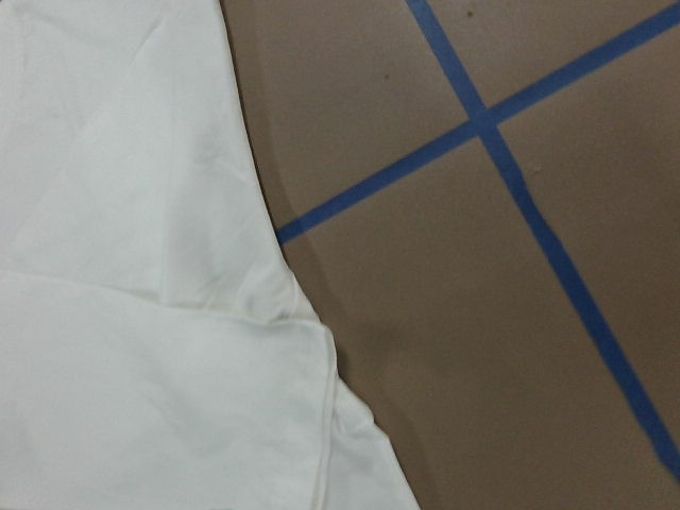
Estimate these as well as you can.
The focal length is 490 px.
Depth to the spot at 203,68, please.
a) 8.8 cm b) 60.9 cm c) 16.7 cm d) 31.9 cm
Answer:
d
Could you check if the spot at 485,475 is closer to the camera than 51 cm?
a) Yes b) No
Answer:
a
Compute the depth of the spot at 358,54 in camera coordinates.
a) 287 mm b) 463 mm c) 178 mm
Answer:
a
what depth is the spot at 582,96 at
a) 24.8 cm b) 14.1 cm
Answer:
a
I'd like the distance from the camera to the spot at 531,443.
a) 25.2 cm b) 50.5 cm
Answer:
a
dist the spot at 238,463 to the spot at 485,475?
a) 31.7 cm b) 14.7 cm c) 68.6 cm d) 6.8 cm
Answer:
b
